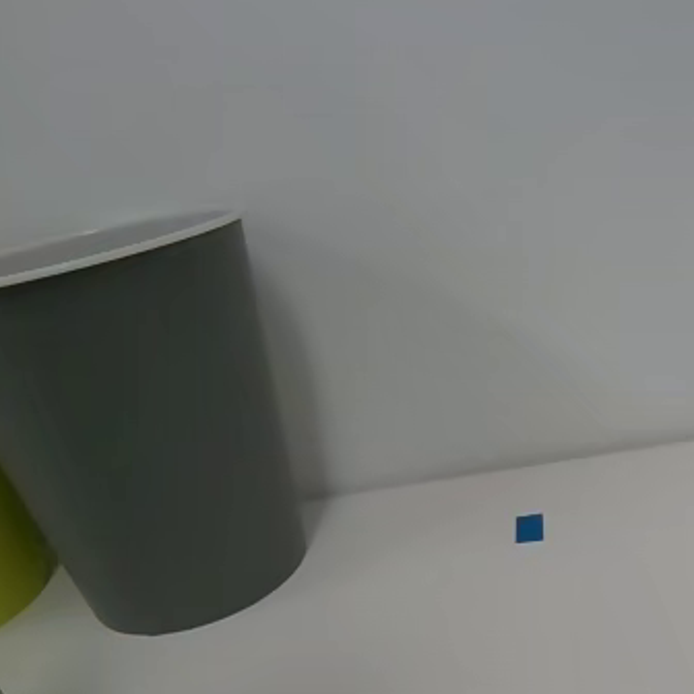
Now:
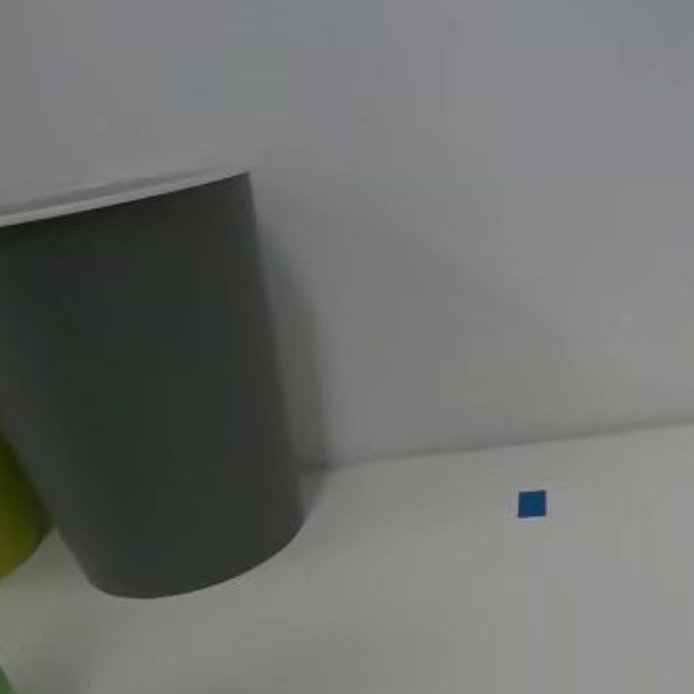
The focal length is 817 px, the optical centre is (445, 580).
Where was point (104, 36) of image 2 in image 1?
[95, 89]
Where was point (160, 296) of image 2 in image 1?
[157, 344]
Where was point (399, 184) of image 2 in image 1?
[388, 220]
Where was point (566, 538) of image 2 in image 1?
[564, 562]
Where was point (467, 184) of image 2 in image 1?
[454, 218]
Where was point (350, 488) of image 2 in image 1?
[349, 517]
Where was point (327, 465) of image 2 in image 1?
[327, 494]
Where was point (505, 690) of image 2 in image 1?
out of view
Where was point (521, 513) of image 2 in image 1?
[518, 538]
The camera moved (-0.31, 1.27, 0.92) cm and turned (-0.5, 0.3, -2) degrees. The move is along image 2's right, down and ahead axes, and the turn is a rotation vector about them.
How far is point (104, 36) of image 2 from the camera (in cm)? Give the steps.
In image 1: (95, 89)
Lens distortion: too large to triangulate
Depth by eye ≈ 50.5 cm
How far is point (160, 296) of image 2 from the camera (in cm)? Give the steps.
In image 1: (157, 344)
Lens distortion: small
Corrected for the turn = (157, 344) rotated by (0.5, -0.3, 2) degrees = (160, 326)
Shift in y = 326 − 296 = 30 px
Pixels from centre = 326 − 580 = -254 px
Depth = (focal length × move down − pixels from centre × move ahead) / shift = (817 × 1.27 − (-254) × 0.92) / 30 = (1037.59 − (-233.68)) / 30 = 1271.27 / 30 = 42.4 cm
